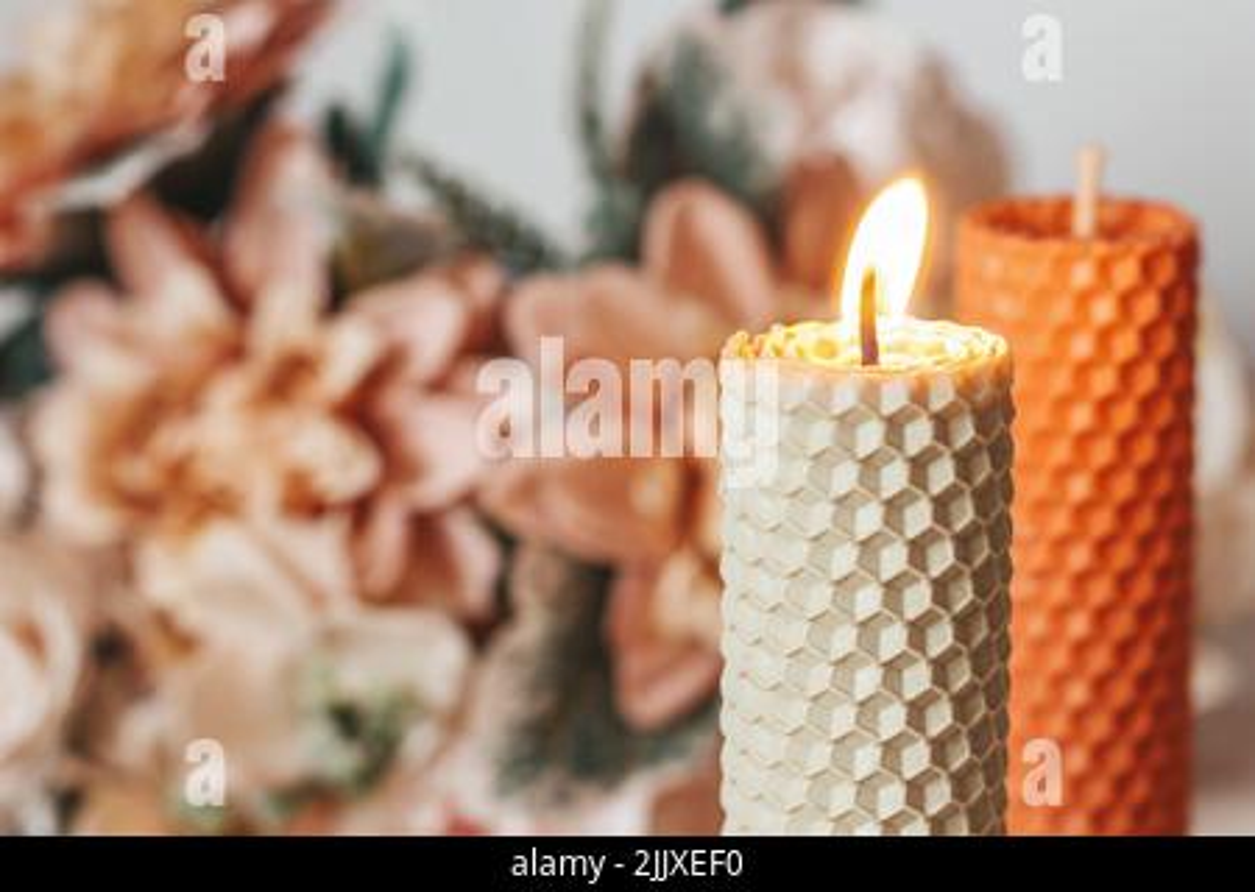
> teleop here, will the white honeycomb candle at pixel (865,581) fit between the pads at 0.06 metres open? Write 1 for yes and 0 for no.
1
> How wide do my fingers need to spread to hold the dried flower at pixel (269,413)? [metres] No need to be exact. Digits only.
0.08
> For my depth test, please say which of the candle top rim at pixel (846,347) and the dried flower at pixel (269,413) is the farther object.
dried flower
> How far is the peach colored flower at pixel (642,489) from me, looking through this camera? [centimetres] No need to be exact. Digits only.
56
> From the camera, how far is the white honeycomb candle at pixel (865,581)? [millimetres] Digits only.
393
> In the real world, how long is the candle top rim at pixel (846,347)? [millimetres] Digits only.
33
